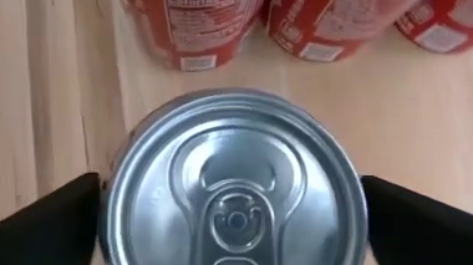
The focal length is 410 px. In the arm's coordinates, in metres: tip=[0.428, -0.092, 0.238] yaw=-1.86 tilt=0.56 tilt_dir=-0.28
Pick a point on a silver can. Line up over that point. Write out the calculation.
Silver can: at (230, 213)
Going straight down, the gripper lands at: (240, 189)
Error right in the image ≈ -0.004 m
Error up in the image ≈ -0.005 m
Image right, in the arm's axes = (cos(yaw), sin(yaw)) = (cos(-1.86), sin(-1.86)) = (-0.285, -0.958)
Image up, in the arm's axes = (-sin(yaw), cos(yaw)) = (0.958, -0.285)
Move = error right × image right + error up × image up = -0.004 × (-0.285, -0.958) + (-0.005) × (0.958, -0.285) = (-0.004, 0.005) m
New position = tip + move = (0.428, -0.092) + (-0.004, 0.005) = (0.424, -0.087) m
Distance to move = √((-0.004)² + 0.005²) = 0.006 m
Already lined up (within 0.02 m)? 0.006 < 0.02, so yes
